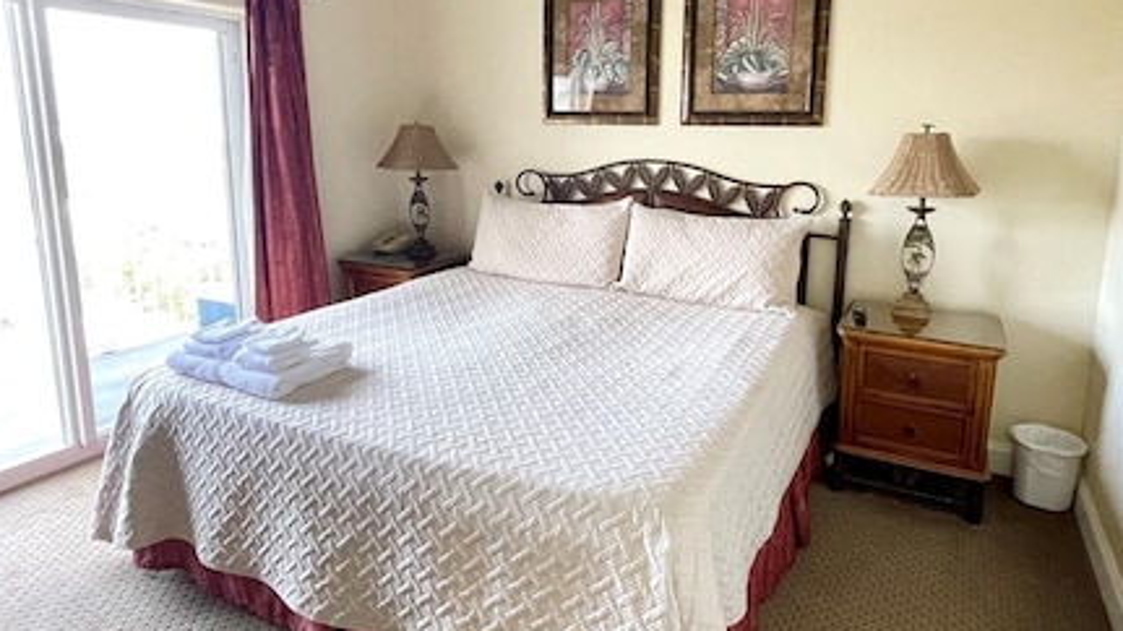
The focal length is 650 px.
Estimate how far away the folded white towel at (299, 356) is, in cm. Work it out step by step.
Edge pixels: (233, 360), (351, 348)
True size ≈ 33.8 cm
Size in pixels = √((351 − 233)² + (360 − 348)²) = 119 px
Distance = focal length × true size / size in pixels = 650 × 33.8 / 119 = 184.6 cm
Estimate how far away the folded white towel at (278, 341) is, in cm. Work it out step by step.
Edge pixels: (245, 340), (312, 344)
True size ≈ 20.0 cm
Size in pixels = √((312 − 245)² + (344 − 340)²) = 67 px
Distance = focal length × true size / size in pixels = 650 × 20.0 / 67 = 194.0 cm
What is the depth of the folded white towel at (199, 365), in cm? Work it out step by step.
Edge pixels: (167, 358), (221, 372)
True size ≈ 16.7 cm
Size in pixels = √((221 − 167)² + (372 − 358)²) = 56 px
Distance = focal length × true size / size in pixels = 650 × 16.7 / 56 = 193.8 cm
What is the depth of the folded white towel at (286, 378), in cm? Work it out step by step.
Edge pixels: (218, 373), (349, 364)
True size ≈ 36.8 cm
Size in pixels = √((349 − 218)² + (373 − 364)²) = 131 px
Distance = focal length × true size / size in pixels = 650 × 36.8 / 131 = 182.6 cm
